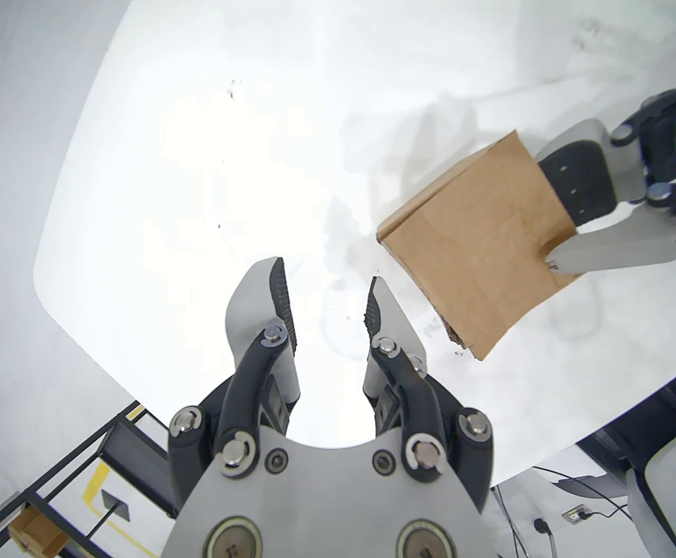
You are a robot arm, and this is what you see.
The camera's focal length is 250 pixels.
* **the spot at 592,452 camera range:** 57 centimeters.
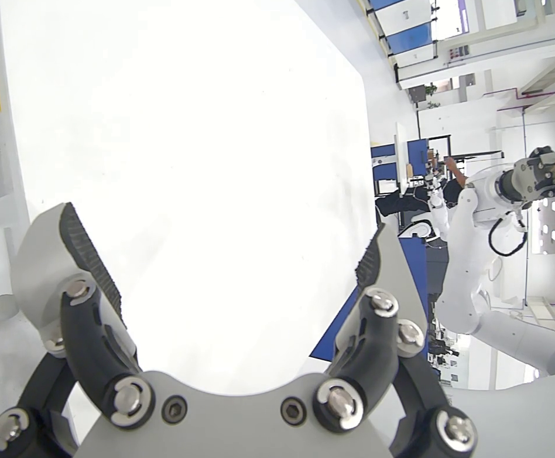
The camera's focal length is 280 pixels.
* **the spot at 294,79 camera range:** 45 centimeters.
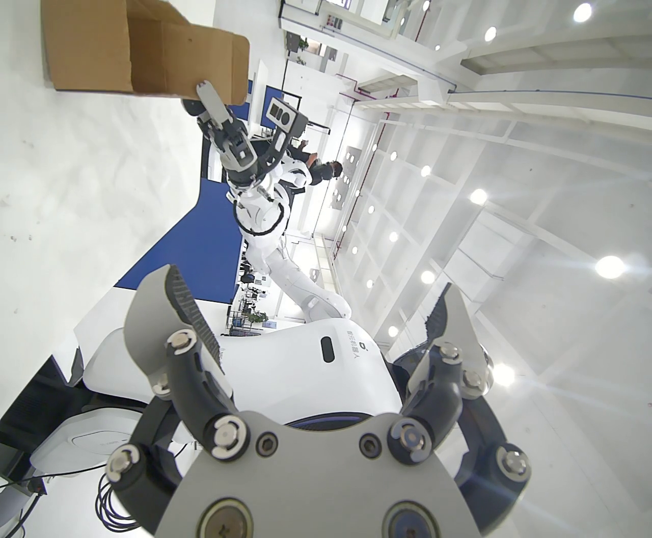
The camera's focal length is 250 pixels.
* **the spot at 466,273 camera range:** 464 centimeters.
